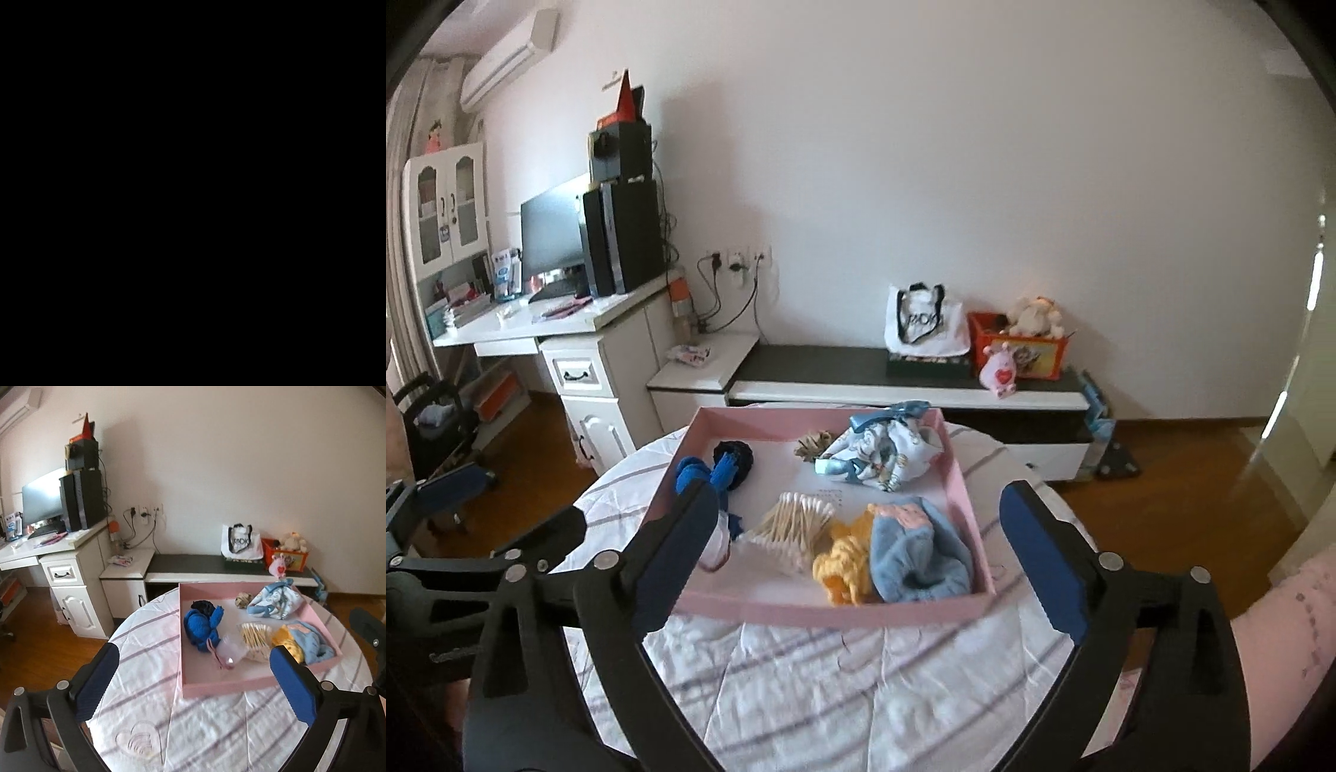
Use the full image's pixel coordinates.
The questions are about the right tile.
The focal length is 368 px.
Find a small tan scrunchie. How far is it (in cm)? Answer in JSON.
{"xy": [814, 444], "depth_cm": 37.9}
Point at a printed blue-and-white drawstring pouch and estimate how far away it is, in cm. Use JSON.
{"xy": [885, 455], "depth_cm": 35.3}
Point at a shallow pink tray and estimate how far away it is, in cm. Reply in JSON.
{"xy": [837, 612], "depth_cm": 21.3}
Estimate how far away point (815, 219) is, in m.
1.162
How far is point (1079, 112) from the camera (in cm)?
85.8
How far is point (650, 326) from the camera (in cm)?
109.0
